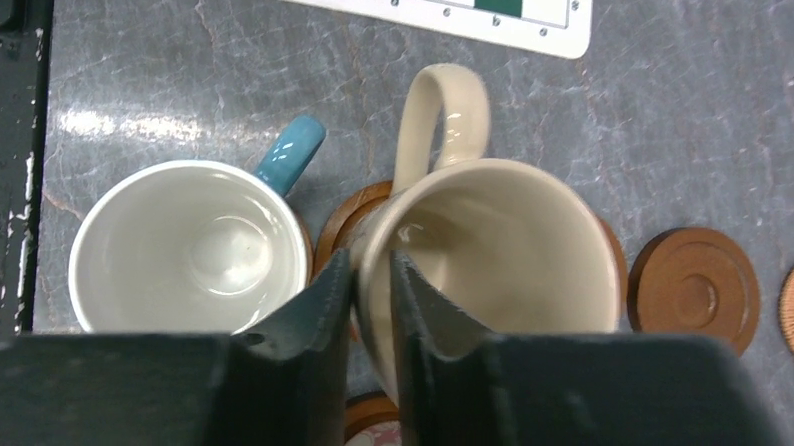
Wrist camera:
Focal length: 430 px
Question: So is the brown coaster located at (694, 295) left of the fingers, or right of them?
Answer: Right.

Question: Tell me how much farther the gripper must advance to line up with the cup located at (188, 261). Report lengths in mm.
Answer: 53 mm.

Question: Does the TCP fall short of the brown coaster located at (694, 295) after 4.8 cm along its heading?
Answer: Yep.

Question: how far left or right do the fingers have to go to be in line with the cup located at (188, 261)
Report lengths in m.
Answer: 0.108 m left.

